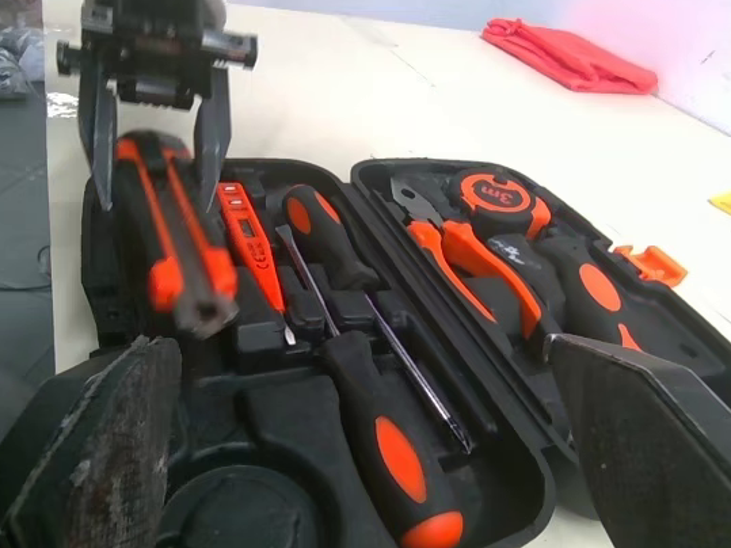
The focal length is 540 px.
The estimated depth of the cloth near <563, 56> from the camera is 712mm.
For the orange-and-black-handled screwdriver near <316, 223>, the width is 24mm.
From where the picture was taken, the orange-and-black-handled screwdriver near <316, 223> is about 291mm away.
